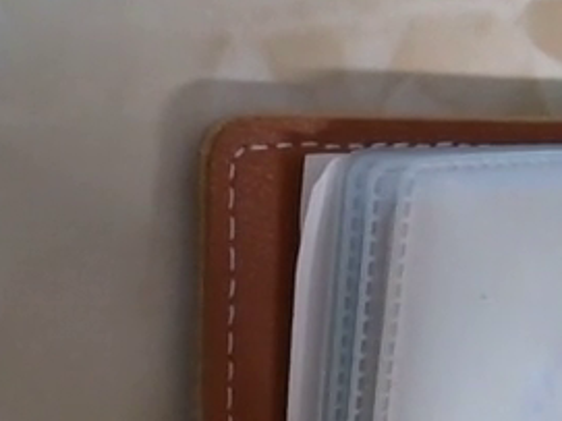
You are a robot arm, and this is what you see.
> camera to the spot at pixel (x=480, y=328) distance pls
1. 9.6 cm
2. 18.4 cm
1
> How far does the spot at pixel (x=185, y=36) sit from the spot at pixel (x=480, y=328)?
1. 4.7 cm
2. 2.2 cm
1
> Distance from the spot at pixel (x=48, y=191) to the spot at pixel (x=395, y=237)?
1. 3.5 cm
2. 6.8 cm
1
